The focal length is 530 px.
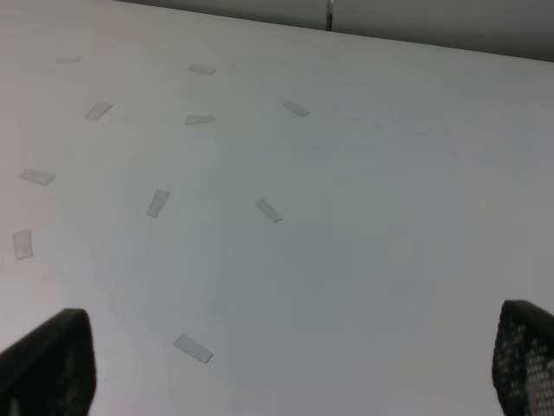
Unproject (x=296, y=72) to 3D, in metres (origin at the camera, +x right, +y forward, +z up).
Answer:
(0.021, 0.626, 0.161)

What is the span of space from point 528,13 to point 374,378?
0.488 metres

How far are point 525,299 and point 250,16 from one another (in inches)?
19.26

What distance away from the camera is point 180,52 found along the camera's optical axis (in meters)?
0.647

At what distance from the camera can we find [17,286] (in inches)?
17.01

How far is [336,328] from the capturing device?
41.3 cm

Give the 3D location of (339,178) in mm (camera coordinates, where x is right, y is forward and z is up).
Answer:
(60, 516, 29)

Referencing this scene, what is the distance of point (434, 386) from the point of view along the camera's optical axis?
385 millimetres

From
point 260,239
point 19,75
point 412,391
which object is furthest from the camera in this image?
point 19,75

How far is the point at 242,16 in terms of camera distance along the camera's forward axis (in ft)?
2.327

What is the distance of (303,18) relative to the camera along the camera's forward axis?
2.275 ft

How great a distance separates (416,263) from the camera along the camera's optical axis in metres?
0.454

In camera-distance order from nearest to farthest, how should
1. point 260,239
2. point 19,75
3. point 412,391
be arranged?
point 412,391, point 260,239, point 19,75

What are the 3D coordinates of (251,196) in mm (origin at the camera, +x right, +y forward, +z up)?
(-26, 499, 12)

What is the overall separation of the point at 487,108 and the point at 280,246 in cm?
29.9

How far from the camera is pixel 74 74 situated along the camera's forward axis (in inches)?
24.20

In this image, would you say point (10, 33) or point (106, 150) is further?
point (10, 33)

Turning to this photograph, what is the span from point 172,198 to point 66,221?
9.5cm

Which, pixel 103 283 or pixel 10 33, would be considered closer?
pixel 103 283

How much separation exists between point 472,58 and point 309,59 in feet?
0.651

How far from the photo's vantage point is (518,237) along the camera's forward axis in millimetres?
474

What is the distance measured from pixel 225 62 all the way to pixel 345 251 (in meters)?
0.302
